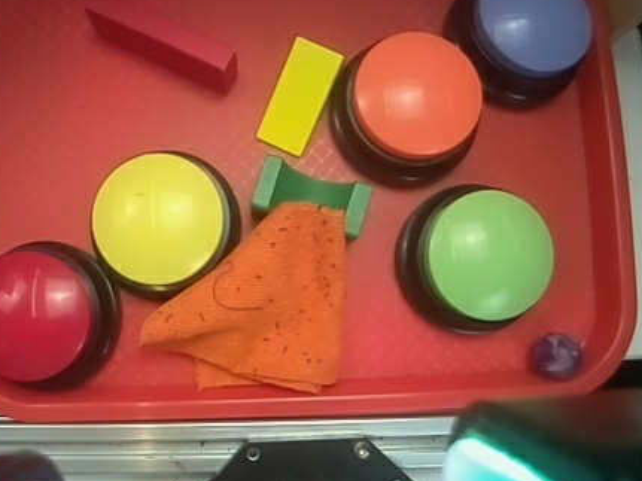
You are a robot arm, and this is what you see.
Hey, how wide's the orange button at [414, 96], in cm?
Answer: My estimate is 7.1 cm.
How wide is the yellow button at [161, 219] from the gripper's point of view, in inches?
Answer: Around 3.0 in across.
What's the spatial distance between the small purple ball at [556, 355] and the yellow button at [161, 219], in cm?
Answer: Roughly 23.4 cm in a straight line.
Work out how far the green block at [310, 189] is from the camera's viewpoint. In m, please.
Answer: The depth is 0.274 m.
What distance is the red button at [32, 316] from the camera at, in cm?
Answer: The depth is 26.0 cm.
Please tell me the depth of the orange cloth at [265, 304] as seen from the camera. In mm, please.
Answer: Around 266 mm.
